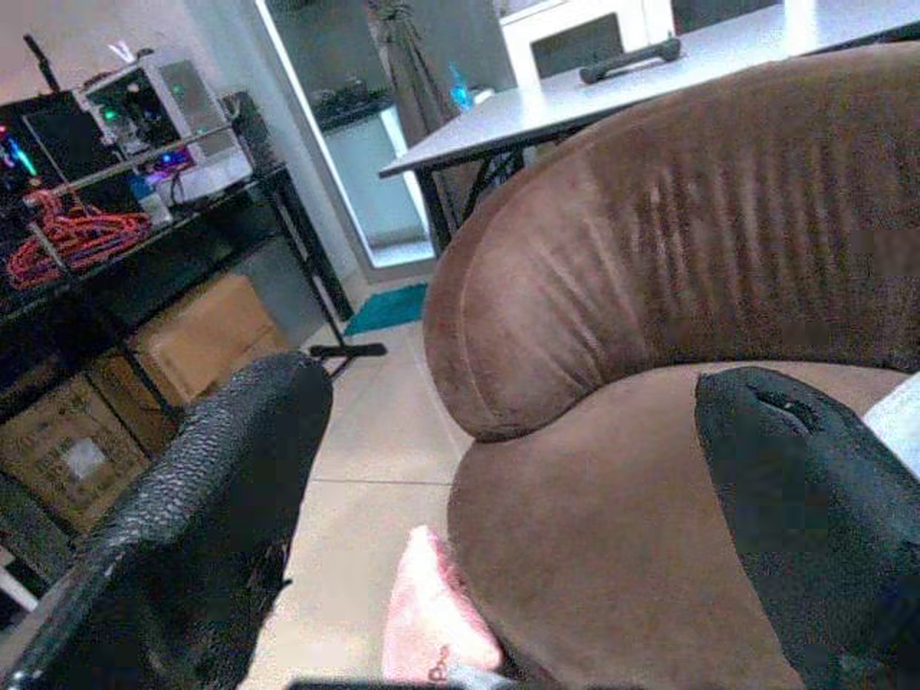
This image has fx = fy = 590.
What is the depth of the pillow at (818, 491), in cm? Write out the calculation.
Real size ≈ 3.6 cm
Opposite edges: (783, 375), (868, 657)
Apparent size = sqrt((868 - 783)^2 + (657 - 375)^2) = 295 px
Depth = focal length * real size / apparent size = 590 * 3.6 / 295 = 7.2 cm
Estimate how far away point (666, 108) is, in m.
0.832
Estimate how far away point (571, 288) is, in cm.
84.4
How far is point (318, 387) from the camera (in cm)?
9.7
